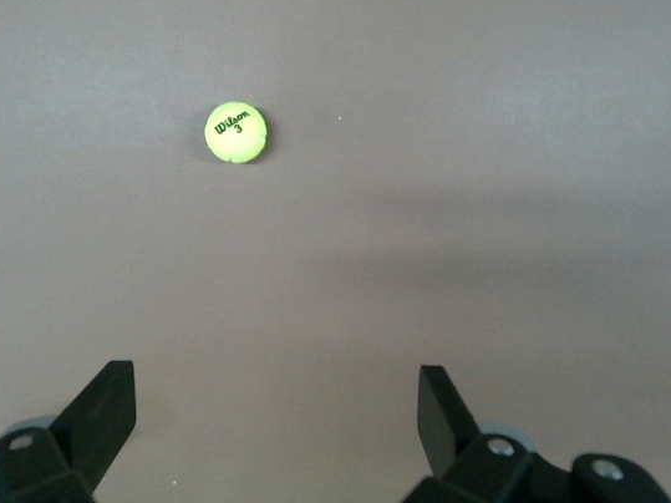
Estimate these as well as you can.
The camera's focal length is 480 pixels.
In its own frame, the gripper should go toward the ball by 6.9 centimetres left and 11.7 centimetres up.
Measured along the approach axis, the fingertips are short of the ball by 37.5 centimetres.
